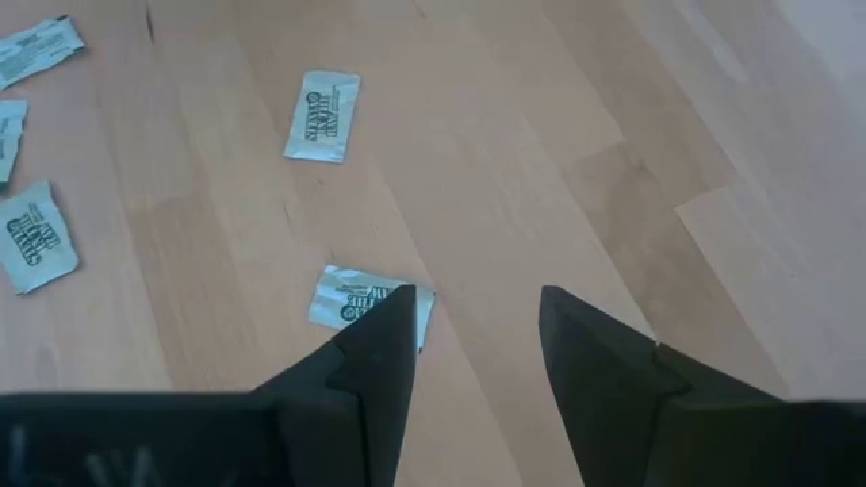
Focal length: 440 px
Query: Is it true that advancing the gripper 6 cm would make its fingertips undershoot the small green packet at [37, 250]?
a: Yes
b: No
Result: a
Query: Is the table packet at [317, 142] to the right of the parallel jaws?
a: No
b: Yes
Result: a
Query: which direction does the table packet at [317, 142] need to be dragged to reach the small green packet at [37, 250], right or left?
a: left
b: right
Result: a
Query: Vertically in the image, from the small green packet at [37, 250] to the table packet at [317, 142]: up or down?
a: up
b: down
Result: a
